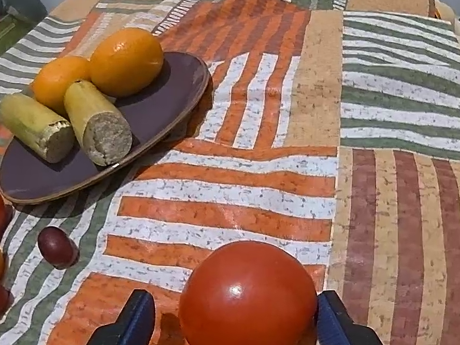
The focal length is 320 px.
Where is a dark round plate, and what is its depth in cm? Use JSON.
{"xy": [168, 101], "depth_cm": 23.1}
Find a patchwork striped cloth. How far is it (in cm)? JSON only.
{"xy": [355, 137], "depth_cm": 18.1}
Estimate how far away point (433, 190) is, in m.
0.142
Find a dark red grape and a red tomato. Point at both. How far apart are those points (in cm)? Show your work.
Dark red grape: at (58, 248), depth ~ 15.6 cm
Red tomato: at (248, 302), depth ~ 9.8 cm
Difference in the image plane ~ 10.0 cm
Depth difference = 15.6 - 9.8 = 5.8 cm
Distance = sqrt(difference in the image plane**2 + depth difference**2) = sqrt(10.0**2 + 5.8**2) = 11.6 cm
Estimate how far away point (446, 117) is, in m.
0.178
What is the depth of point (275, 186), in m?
0.163
